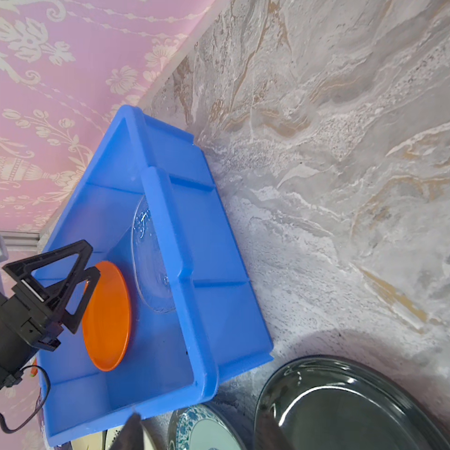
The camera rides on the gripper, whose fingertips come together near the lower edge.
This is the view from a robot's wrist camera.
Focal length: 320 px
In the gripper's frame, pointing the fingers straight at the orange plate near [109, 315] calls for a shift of 5 in left and 8 in down.
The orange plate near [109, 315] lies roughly 16 in from the fingertips.
